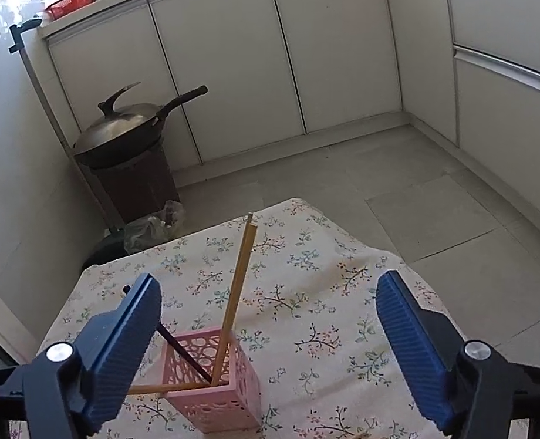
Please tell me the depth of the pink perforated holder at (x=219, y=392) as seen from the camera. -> 28.8 centimetres
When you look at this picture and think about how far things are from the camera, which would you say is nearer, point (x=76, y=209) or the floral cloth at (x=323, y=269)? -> the floral cloth at (x=323, y=269)
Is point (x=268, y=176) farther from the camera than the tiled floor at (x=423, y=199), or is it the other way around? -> point (x=268, y=176)
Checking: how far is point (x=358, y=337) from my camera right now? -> 40.5 centimetres
